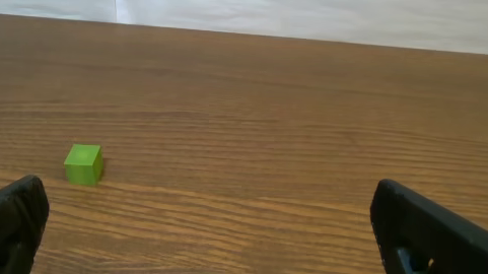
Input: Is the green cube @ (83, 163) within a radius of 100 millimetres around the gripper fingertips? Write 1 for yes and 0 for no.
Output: 0
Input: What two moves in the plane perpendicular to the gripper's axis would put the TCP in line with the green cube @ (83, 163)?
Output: 117 millimetres left / 126 millimetres down
